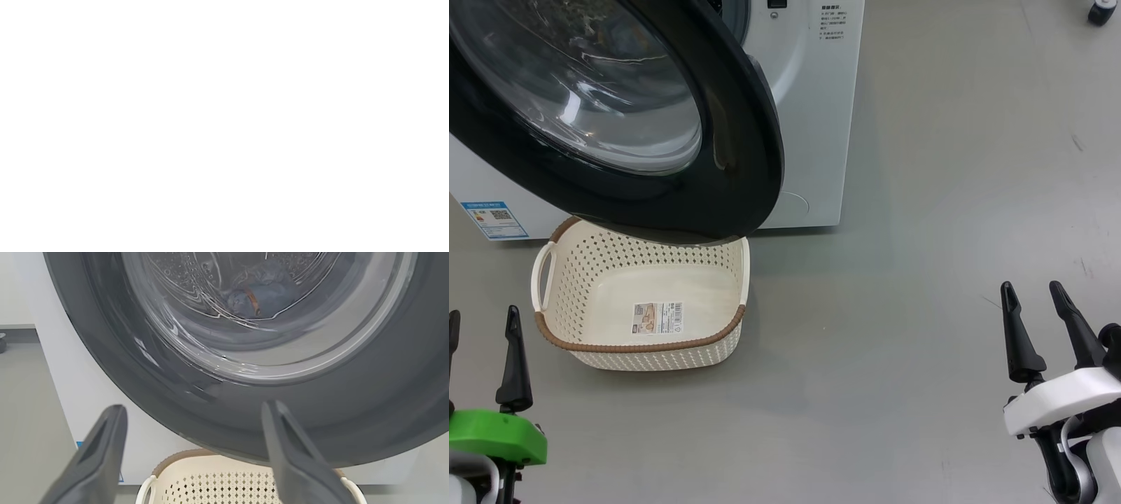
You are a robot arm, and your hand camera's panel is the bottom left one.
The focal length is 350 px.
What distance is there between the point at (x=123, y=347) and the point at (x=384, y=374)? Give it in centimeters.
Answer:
About 30.5 cm, straight-line.
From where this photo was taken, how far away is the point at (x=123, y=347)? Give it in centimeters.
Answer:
About 44.8 cm from the camera.
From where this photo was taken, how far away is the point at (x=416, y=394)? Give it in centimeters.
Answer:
Looks like 33.1 cm.
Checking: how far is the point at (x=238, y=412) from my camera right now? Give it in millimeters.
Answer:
Its depth is about 450 mm.
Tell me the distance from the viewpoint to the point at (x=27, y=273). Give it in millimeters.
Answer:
Around 417 mm.
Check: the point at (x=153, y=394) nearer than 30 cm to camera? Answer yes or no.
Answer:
no
